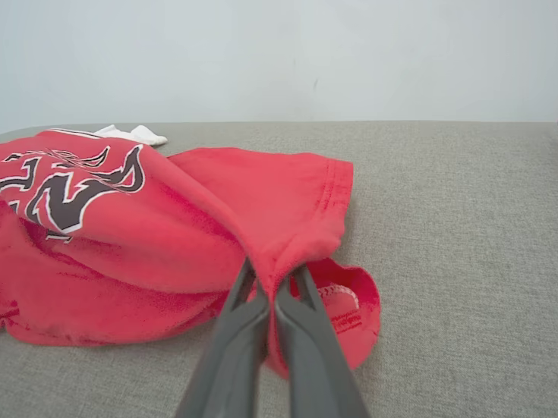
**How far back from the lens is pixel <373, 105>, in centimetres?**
60.7

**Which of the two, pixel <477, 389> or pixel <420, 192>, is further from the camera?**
pixel <420, 192>

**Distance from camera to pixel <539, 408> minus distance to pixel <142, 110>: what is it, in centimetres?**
-58.7

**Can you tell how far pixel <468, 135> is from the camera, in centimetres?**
37.8

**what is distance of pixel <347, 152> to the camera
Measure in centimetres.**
35.7

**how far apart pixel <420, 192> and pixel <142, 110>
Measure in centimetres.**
62.3

